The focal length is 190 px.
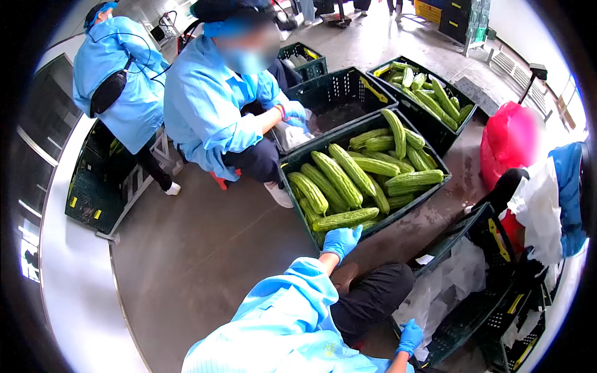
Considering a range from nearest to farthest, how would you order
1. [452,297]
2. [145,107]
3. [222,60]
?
[222,60] < [452,297] < [145,107]

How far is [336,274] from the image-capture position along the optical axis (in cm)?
75.7

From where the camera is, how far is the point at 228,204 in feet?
3.538

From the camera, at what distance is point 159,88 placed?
75.0 centimetres

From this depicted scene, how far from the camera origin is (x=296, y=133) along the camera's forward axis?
2.974 feet

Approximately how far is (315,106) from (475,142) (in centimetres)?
112.2

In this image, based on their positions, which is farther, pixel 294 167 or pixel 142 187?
pixel 142 187

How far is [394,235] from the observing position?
31.98 inches

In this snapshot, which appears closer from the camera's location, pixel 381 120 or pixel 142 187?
pixel 381 120

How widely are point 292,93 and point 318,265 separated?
35.25 inches

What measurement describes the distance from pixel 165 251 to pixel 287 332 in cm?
129.9

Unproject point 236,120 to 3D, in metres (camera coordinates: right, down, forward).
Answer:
(-0.203, -0.208, 0.531)

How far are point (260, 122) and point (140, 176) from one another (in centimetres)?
149.0

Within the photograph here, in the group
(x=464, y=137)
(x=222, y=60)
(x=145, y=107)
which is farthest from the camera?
(x=464, y=137)

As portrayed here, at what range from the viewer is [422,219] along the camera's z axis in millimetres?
807

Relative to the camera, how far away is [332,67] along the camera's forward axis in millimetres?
1387

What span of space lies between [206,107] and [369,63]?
1.537 metres

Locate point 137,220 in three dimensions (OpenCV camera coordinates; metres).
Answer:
(-1.500, 0.285, 1.234)

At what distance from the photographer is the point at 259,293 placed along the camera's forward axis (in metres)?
0.371

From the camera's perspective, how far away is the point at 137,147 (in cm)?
85.4

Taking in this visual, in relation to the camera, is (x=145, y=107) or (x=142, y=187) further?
(x=142, y=187)

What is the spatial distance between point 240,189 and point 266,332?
0.980m

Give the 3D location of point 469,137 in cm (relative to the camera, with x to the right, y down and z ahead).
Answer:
(113.3, -35.0, 89.6)
